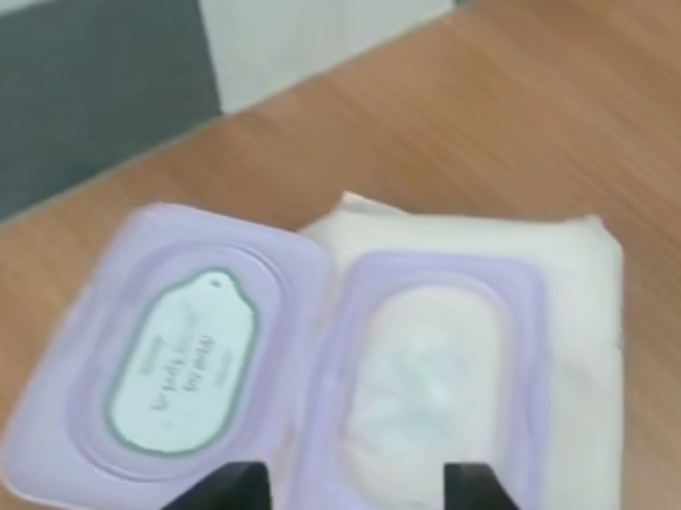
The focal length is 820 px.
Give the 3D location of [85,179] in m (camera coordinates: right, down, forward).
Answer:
(-0.116, -0.035, 0.396)

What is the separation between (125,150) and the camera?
0.40 meters

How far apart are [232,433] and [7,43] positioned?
0.20 meters

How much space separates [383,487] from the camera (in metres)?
0.22

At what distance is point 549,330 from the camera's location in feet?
0.82

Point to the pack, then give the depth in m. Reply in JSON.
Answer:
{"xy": [566, 389], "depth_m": 0.238}

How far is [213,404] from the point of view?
0.24 m

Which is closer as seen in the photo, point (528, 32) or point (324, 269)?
point (324, 269)

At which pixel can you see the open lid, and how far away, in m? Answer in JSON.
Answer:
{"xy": [167, 368], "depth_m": 0.246}

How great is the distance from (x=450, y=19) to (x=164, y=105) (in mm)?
176

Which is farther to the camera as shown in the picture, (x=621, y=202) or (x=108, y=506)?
(x=621, y=202)

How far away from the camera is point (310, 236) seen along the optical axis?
29.4 cm

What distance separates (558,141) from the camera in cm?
41.5

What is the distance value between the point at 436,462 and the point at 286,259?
9.0 centimetres

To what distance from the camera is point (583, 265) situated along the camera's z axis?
272 millimetres

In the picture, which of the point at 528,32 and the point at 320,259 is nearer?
the point at 320,259

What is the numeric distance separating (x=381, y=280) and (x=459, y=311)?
0.03 meters

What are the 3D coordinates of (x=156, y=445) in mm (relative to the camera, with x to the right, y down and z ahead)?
(-49, 52, 228)

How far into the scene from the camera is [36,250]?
370mm
